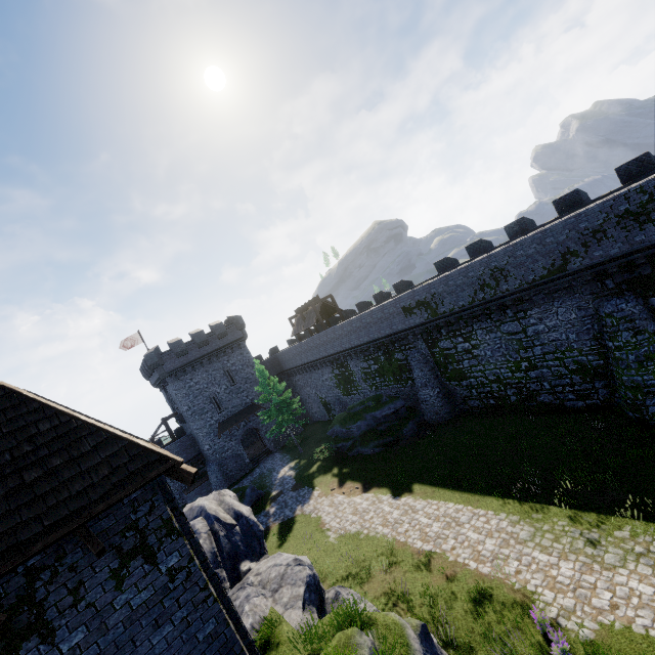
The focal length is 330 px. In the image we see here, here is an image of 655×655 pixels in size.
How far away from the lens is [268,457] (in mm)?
38656

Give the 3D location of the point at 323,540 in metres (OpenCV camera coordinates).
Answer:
(-0.20, 12.08, 18.55)

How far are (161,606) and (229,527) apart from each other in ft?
28.7

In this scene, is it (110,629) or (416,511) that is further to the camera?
(416,511)

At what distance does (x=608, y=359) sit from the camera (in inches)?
672

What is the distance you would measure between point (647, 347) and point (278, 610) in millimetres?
18322

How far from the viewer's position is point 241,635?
7.07 meters

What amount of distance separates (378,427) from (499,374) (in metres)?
10.3

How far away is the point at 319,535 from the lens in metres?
19.2

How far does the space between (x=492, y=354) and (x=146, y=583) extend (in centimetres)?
2158

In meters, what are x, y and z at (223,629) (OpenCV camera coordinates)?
(-2.05, 5.96, 6.46)

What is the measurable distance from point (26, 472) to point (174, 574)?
3.26m

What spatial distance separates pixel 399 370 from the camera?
29.1 m

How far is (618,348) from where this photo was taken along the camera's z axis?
615 inches

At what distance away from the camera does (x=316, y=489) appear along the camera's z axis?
25.0 m

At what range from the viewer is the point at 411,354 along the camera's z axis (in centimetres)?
2669

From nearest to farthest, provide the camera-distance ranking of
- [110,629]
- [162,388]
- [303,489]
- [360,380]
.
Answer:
[110,629] → [303,489] → [360,380] → [162,388]

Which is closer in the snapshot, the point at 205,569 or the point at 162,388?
the point at 205,569

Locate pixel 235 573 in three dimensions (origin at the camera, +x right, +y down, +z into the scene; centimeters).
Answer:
(-357, 961, 1278)

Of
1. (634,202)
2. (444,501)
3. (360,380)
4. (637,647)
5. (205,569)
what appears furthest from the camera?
(360,380)

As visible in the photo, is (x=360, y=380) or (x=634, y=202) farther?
(x=360, y=380)

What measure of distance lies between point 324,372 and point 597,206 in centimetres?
2897

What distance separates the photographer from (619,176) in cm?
1686
